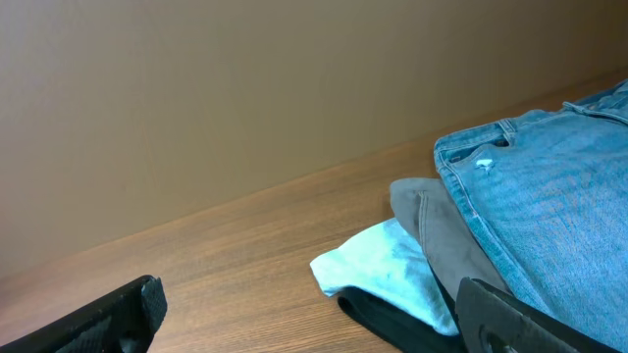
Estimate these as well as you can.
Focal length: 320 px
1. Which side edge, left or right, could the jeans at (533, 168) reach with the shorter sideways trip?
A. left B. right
B. right
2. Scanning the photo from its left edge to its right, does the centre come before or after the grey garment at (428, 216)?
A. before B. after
A. before
